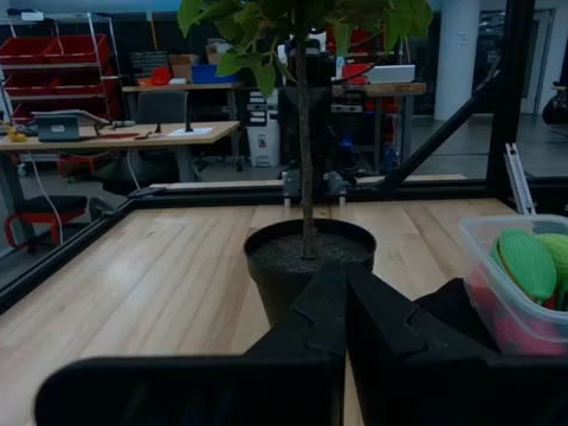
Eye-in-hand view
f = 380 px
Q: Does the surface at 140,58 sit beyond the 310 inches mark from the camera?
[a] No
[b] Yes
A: [a] No
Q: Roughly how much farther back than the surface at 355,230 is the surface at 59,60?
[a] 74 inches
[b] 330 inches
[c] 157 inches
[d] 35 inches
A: [c] 157 inches
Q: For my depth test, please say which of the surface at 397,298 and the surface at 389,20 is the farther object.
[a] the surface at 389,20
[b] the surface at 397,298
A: [a] the surface at 389,20
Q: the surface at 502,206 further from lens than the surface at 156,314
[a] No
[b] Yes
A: [b] Yes
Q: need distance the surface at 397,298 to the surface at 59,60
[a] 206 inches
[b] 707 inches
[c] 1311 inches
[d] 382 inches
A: [a] 206 inches
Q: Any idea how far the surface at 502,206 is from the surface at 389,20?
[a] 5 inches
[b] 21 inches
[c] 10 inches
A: [b] 21 inches
